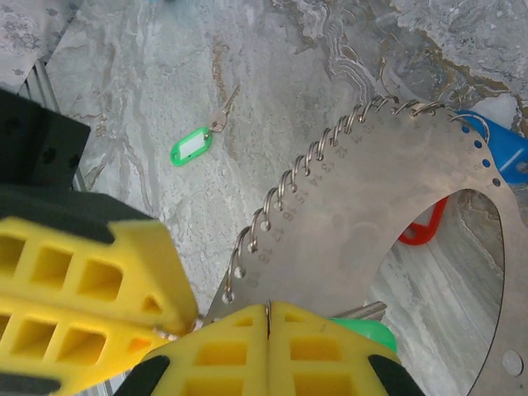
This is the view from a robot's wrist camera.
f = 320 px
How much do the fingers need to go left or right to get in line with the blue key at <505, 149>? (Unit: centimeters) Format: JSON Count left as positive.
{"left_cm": -11.2}

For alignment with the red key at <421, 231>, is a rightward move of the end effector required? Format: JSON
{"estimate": true}

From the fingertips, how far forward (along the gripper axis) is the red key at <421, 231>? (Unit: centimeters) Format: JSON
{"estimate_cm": 6.8}

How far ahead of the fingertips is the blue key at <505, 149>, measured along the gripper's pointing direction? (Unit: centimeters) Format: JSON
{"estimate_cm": 7.5}

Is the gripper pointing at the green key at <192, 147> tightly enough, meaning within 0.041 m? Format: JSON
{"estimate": false}

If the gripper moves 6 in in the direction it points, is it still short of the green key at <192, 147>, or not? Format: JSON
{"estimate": true}

